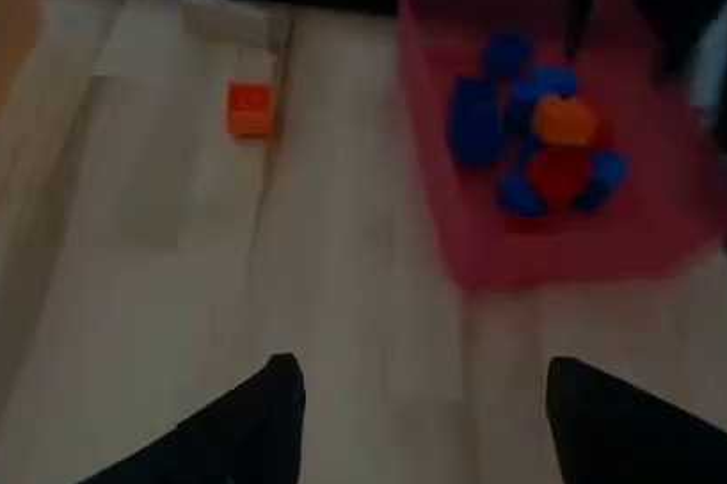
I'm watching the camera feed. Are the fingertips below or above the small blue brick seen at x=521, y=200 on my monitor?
The fingertips appear below the small blue brick seen at x=521, y=200 in the picture.
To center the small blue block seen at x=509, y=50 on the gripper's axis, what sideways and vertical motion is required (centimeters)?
Aligning the claw with the small blue block seen at x=509, y=50 in the end effector's frame takes 9.0 cm to the right and 7.7 cm up.
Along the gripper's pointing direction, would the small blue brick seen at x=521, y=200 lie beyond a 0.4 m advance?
no
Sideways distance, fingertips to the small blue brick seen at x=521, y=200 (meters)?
0.083 m to the right to line up with the small blue brick seen at x=521, y=200.
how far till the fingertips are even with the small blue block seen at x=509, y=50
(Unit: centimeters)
Approximately 39.2 cm.
